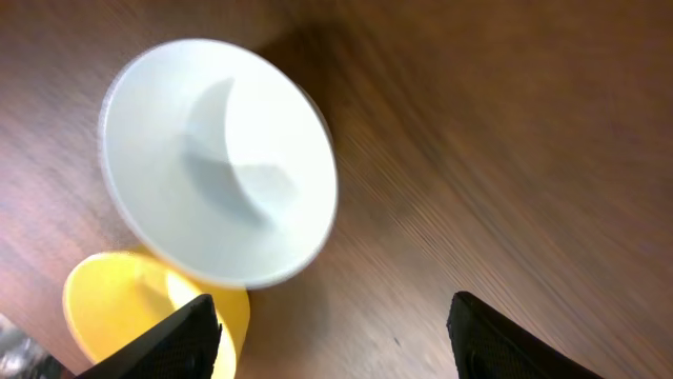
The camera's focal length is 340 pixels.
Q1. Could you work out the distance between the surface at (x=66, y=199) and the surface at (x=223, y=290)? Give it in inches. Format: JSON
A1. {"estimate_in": 5.7}

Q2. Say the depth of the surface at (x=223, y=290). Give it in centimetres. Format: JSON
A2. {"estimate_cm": 21.4}

